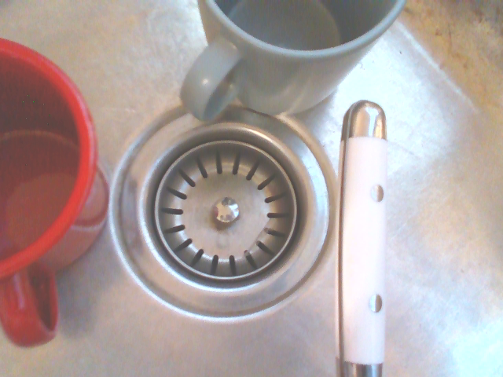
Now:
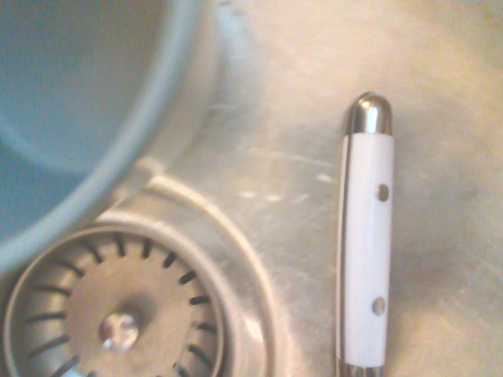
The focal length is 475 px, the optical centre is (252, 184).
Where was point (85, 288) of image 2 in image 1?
[204, 185]
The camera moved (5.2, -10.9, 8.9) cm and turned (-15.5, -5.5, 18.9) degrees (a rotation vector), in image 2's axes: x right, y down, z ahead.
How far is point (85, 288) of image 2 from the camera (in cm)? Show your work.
In image 1: (204, 185)
Lens distortion: small
With the camera's turn undone = (204, 185) rotated by (15.5, 5.5, -18.9) degrees = (230, 65)
Shift in y = 65 - 288 = -223 px
Pixels from centre = 65 - 184 = -119 px
Depth = (focal length · move down - pixels from centre · move ahead) / shift = (475 · (-10.9) - (-119) · 8.9) / (-223) = (-5177.5 - (-1059.1)) / (-223) = -4118.4 / (-223) = 18.5 cm
